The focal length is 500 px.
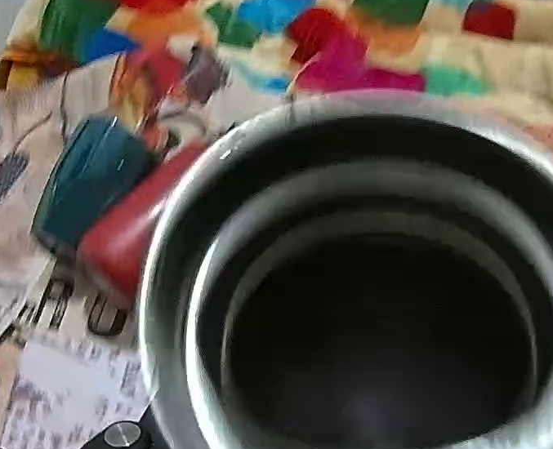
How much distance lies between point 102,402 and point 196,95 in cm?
34.4

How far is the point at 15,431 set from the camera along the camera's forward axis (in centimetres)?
26.3

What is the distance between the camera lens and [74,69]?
65.7cm

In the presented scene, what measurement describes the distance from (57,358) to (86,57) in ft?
1.557

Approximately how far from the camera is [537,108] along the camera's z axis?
1.900ft

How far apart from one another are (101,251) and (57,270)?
0.092 metres

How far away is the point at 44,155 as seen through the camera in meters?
0.613

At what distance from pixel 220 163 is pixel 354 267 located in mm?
34

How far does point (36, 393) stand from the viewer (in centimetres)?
28.0

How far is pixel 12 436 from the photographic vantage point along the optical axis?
26.1 cm

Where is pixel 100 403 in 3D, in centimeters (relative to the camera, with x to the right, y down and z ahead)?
(-10.9, 10.5, 27.6)

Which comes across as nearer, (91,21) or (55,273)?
(55,273)

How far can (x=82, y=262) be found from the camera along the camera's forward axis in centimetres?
28.5

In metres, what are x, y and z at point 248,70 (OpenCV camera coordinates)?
(-0.041, -0.200, 0.638)

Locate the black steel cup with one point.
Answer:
[377, 328]

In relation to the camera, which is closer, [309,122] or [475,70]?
[309,122]

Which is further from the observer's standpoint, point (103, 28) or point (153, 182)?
point (103, 28)

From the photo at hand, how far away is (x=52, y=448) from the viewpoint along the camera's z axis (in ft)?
0.843
